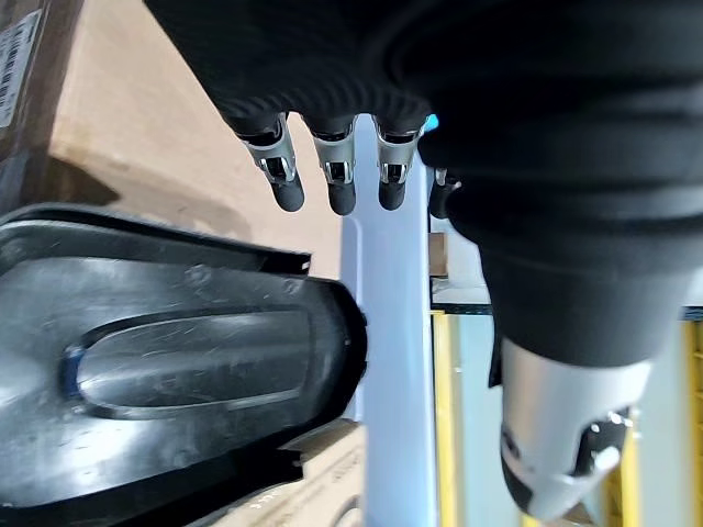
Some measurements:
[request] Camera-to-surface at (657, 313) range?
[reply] Around 6cm.
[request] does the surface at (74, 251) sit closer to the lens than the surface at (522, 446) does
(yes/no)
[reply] No.
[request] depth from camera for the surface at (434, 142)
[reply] Around 7cm.
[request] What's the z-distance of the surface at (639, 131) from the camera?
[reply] Around 5cm.
